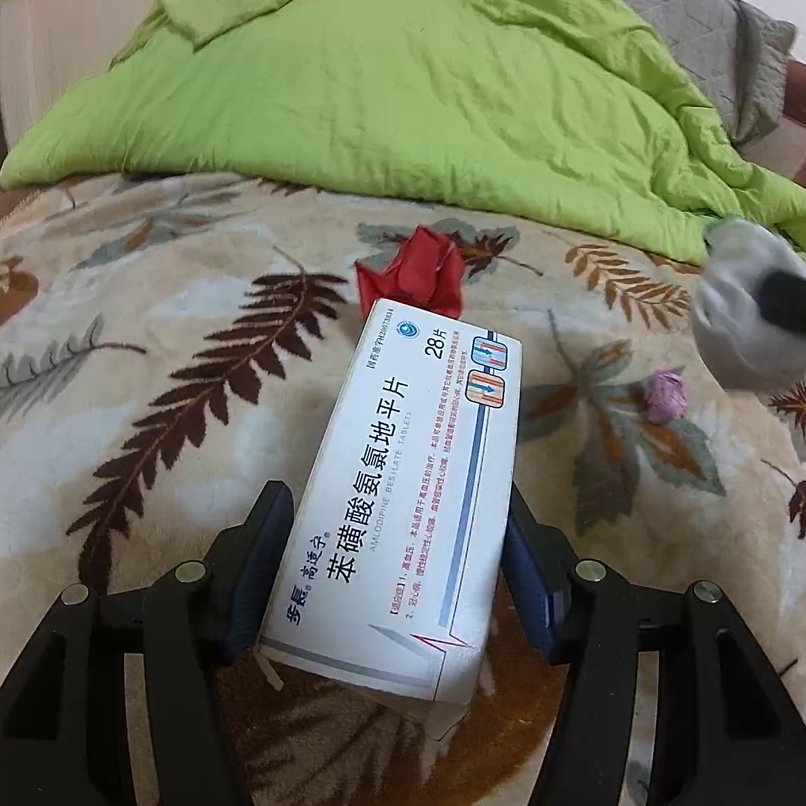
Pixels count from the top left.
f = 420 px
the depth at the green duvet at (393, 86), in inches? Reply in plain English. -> The distance between the lens and the green duvet is 15.1in.
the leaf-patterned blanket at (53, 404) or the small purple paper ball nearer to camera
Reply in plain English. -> Depth-wise, of the leaf-patterned blanket and the small purple paper ball, the nearer is the leaf-patterned blanket.
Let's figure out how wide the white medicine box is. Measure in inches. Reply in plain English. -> The width of the white medicine box is 1.9in.
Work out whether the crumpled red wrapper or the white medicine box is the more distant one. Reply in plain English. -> Between the white medicine box and the crumpled red wrapper, the one that lies farther from the camera is the crumpled red wrapper.
